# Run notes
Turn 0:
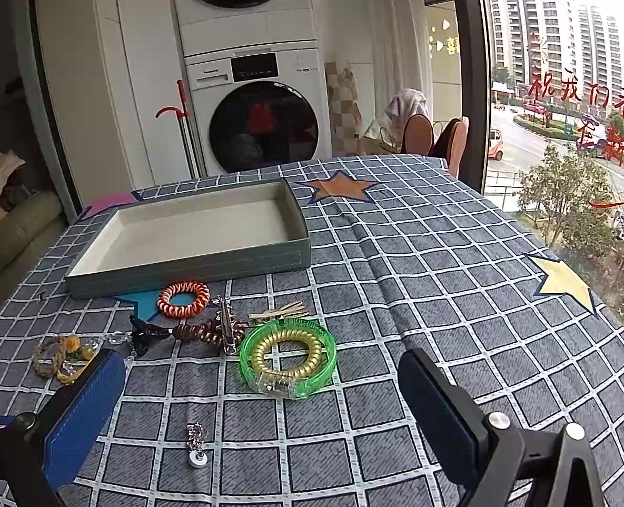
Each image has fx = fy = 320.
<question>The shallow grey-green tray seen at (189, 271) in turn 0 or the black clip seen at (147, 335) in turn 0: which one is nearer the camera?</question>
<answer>the black clip</answer>
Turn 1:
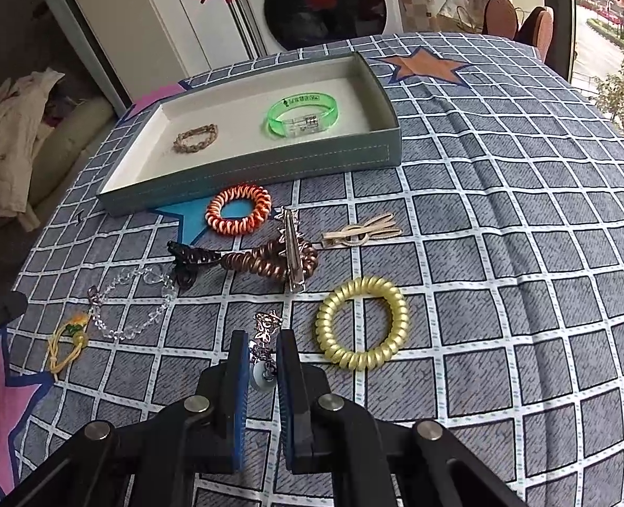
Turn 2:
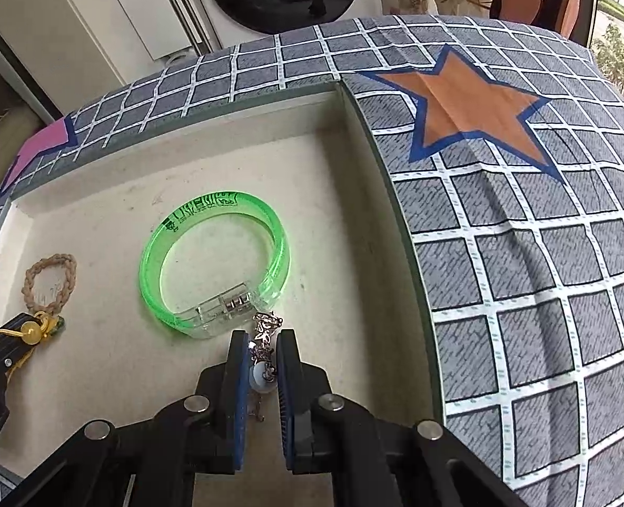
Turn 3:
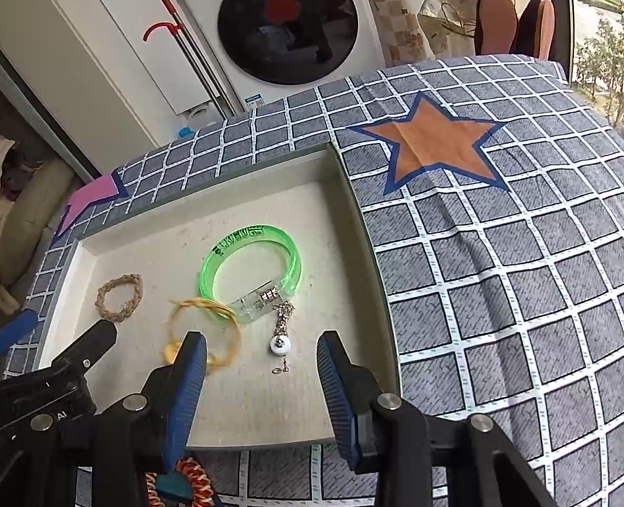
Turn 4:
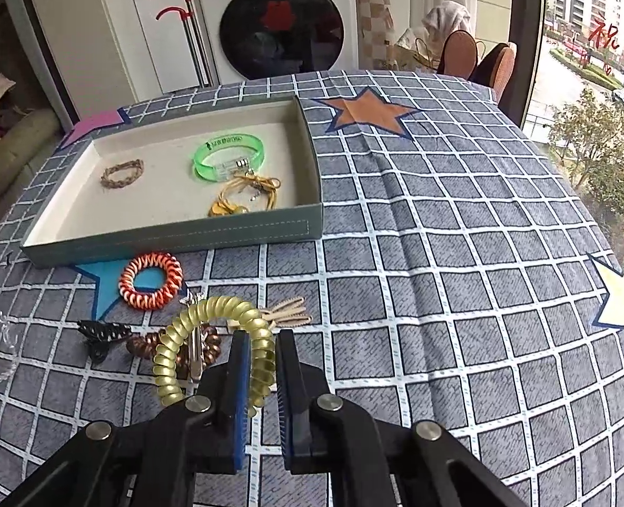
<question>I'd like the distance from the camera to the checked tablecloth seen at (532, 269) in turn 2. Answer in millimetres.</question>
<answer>131 mm</answer>
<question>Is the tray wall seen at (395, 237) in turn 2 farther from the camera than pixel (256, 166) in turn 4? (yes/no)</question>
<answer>no</answer>
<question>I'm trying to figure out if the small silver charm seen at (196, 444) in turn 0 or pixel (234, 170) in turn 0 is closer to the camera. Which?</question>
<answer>the small silver charm seen at (196, 444) in turn 0</answer>
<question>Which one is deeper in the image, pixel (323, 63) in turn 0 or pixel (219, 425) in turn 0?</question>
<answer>pixel (323, 63) in turn 0</answer>
